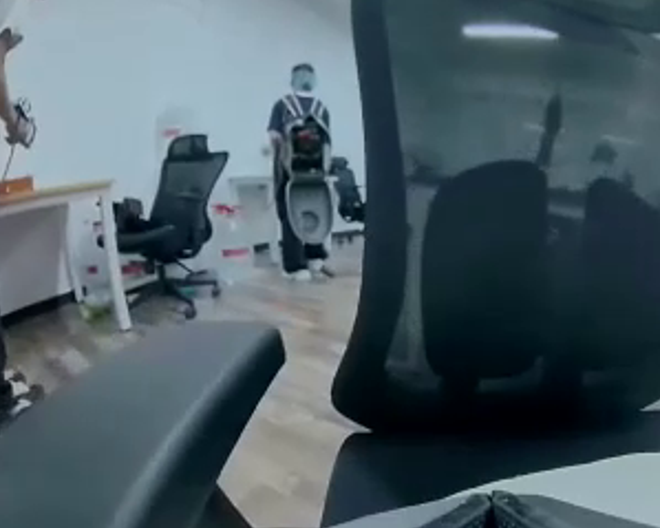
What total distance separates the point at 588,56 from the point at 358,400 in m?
0.497

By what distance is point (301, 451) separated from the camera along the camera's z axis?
0.895 m

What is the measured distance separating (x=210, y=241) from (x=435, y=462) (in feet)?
8.060

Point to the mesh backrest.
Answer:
[524, 208]

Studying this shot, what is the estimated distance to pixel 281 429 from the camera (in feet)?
3.278

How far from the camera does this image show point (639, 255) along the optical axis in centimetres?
27.3

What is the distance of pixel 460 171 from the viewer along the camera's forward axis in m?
0.316

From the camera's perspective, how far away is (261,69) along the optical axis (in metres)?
3.227

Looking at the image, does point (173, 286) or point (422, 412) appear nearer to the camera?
point (422, 412)

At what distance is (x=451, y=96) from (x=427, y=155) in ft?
0.246

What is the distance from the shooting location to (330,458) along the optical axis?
0.856m

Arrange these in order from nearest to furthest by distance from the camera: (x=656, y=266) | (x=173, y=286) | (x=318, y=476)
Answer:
(x=656, y=266) → (x=318, y=476) → (x=173, y=286)

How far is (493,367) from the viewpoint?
0.309m

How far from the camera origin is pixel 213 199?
10.155 ft

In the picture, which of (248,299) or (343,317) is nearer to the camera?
(343,317)

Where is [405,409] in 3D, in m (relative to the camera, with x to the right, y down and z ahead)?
(0.072, 0.155, 0.333)

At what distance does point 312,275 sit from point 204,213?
92.1 centimetres

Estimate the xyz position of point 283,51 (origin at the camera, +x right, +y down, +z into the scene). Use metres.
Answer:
(-0.580, -2.072, 3.358)
